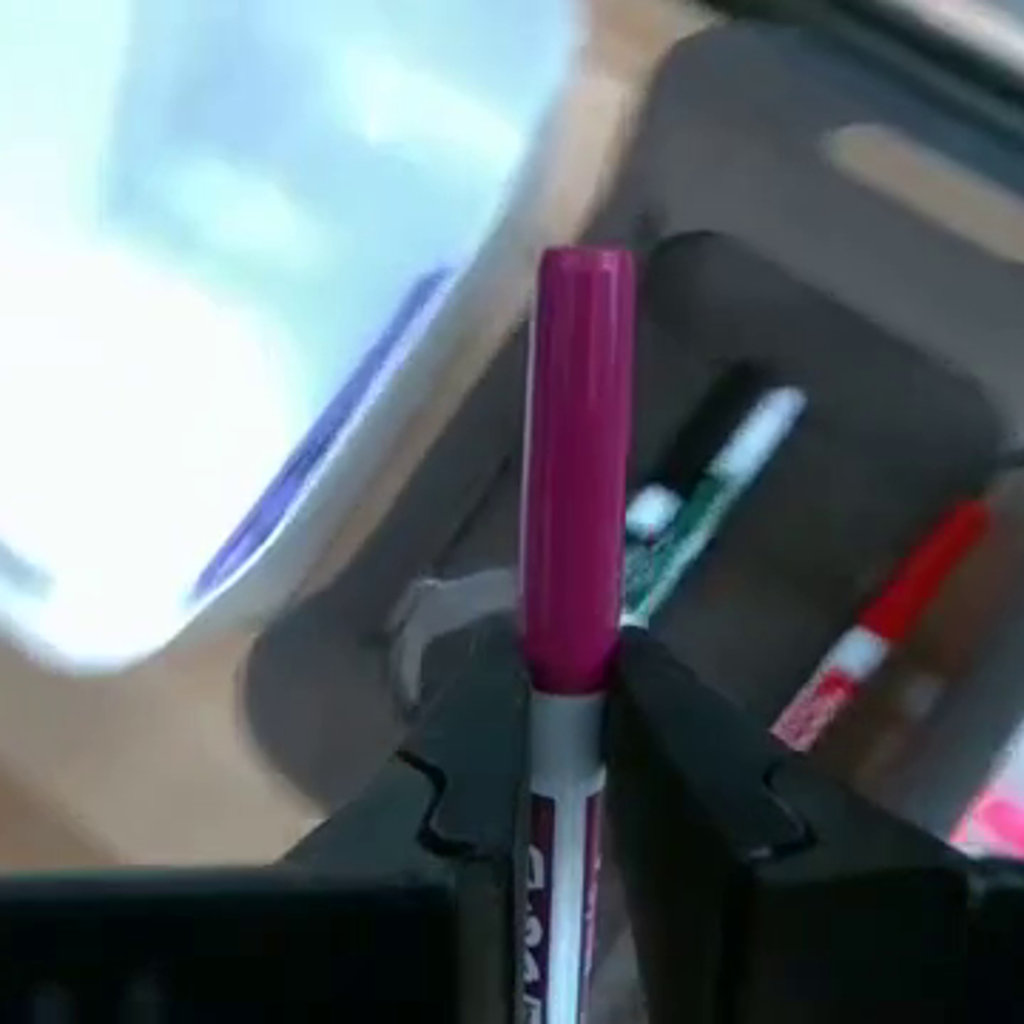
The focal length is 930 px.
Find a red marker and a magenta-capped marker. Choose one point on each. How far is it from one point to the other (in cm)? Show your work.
Red marker: pixel (931, 564), depth ≈ 24.6 cm
Magenta-capped marker: pixel (584, 325), depth ≈ 9.2 cm
Offset across the image ≈ 11.5 cm
Depth offset = 24.6 − 9.2 = 15.4 cm
Straight-line distance = √(offset across the image² + depth offset²) = √(11.5² + 15.4²) = 19.2 cm
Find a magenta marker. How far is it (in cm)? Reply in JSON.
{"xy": [576, 442], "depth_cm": 9.4}
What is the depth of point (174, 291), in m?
0.296
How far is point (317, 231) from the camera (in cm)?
29.3
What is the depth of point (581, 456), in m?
0.094
